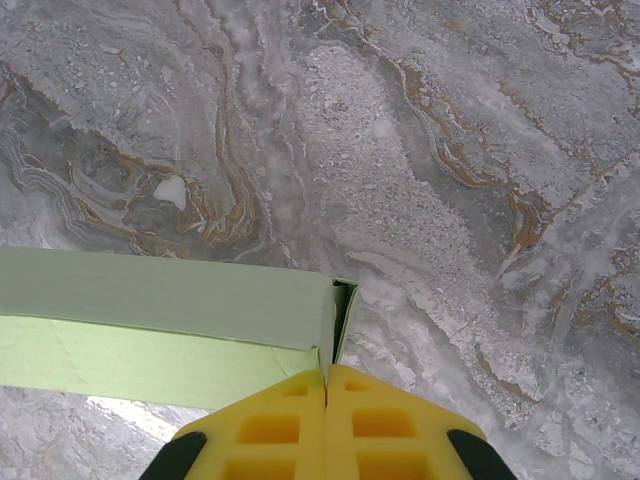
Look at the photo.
Query: gripper cam: up or down to line up with the paper box near (x=145, y=329)?
Result: up
Query: Is the gripper to the left of the paper box near (x=145, y=329) in the image?
Result: no
